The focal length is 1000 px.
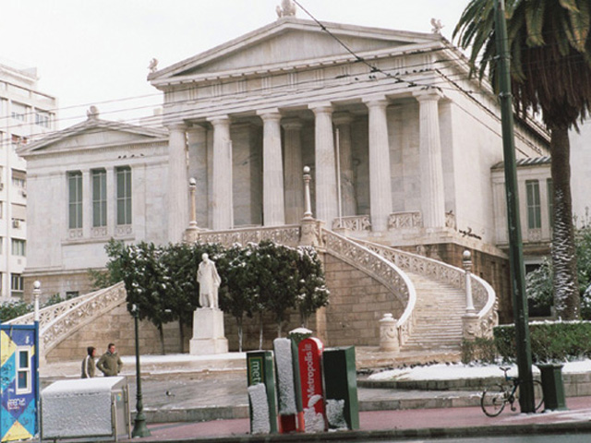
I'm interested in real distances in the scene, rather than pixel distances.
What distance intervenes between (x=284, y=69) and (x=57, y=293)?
20150 mm

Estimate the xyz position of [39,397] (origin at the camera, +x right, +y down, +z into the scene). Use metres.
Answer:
(-4.19, 2.88, 16.39)

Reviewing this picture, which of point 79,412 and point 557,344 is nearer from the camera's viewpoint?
point 79,412

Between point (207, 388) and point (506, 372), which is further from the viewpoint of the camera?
point (207, 388)

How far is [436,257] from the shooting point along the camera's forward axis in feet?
156

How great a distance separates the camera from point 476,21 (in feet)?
101

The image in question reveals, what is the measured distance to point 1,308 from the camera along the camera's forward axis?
186 feet

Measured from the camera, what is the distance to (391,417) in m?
17.8

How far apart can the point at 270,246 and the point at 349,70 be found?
15.4m

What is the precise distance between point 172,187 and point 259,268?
17095mm

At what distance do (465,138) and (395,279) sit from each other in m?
17.6

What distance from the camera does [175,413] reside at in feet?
66.7

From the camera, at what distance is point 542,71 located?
29.8 m

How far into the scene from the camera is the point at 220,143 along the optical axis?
54.3 m

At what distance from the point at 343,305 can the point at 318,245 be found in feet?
8.92

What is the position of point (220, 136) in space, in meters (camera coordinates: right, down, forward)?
(-4.09, -4.64, 54.47)

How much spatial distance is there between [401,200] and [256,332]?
1471cm

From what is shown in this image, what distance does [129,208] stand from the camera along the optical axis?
62688 millimetres

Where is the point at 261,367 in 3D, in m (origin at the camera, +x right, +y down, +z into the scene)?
(-0.54, 2.35, 16.12)

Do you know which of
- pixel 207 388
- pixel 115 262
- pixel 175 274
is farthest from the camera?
pixel 115 262

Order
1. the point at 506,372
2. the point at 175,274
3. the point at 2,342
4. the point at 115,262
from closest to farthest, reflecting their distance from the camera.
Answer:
the point at 2,342 < the point at 506,372 < the point at 175,274 < the point at 115,262

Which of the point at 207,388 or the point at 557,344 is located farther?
the point at 207,388

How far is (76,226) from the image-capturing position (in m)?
63.4
